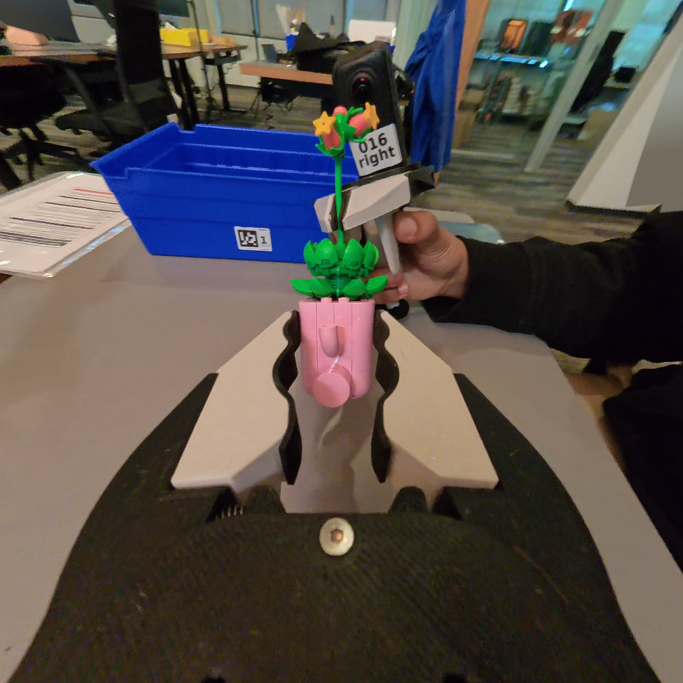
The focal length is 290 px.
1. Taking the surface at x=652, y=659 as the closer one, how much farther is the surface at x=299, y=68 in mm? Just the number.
1074
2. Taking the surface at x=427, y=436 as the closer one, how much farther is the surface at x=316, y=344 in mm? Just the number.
57
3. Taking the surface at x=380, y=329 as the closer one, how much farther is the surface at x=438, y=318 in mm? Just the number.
191
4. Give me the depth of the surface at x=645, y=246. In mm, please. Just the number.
271
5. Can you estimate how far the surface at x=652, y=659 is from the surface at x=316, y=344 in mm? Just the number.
236
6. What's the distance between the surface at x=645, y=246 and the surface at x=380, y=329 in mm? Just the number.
320
